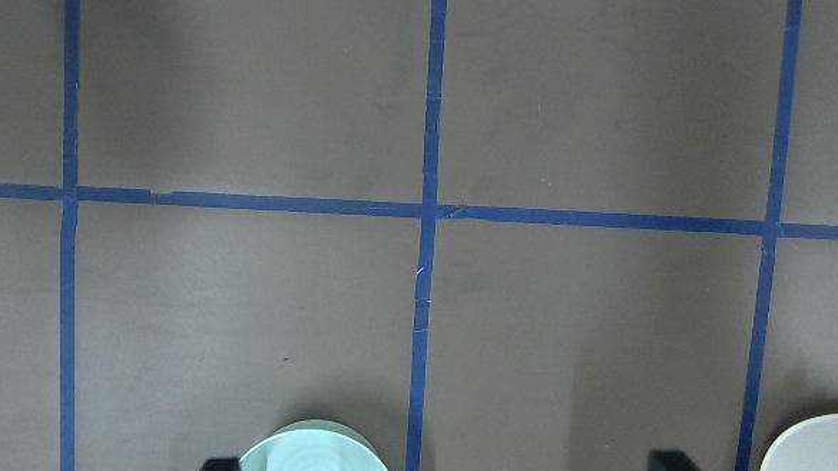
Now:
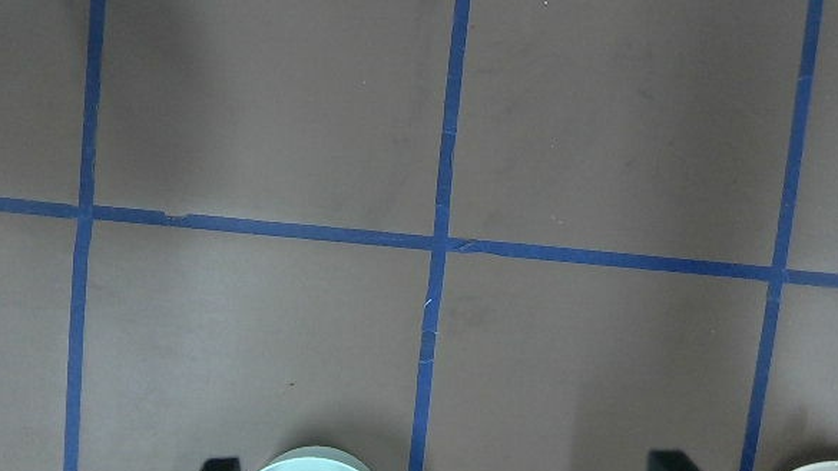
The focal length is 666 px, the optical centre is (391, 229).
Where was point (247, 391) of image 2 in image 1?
[241, 368]
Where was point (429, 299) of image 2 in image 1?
[420, 268]
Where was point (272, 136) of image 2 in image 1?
[255, 109]
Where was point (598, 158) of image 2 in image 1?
[585, 117]
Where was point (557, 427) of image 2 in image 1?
[555, 391]
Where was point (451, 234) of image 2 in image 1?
[441, 200]
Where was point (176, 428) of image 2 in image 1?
[172, 408]
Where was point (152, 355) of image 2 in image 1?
[144, 335]
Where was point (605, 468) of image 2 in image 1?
[604, 431]
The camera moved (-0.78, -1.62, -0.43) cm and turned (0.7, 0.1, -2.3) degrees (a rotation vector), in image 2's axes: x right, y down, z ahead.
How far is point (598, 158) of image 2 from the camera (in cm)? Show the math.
In image 1: (585, 117)
Lens distortion: small
Corrected for the turn = (585, 117) rotated by (-0.7, -0.1, 2.3) degrees = (588, 133)
Parallax in y = 133 - 158 = -25 px
Pixels from centre = 133 - 229 = -96 px
Depth = (focal length × move down - pixels from centre × move ahead) / parallax = (666 × (-1.62) - (-96) × (-0.43)) / (-25) = (-1078.92 - 41.28) / (-25) = -1120.2 / (-25) = 44.8 cm
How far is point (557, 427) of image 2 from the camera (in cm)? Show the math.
In image 1: (555, 391)
Lens distortion: small
Corrected for the turn = (555, 391) rotated by (-0.7, -0.1, 2.3) degrees = (547, 406)
Parallax in y = 406 - 427 = -21 px
Pixels from centre = 406 - 229 = 177 px
Depth = (focal length × move down - pixels from centre × move ahead) / parallax = (666 × (-1.62) - 177 × (-0.43)) / (-21) = (-1078.92 - (-76.11)) / (-21) = -1002.81 / (-21) = 47.8 cm
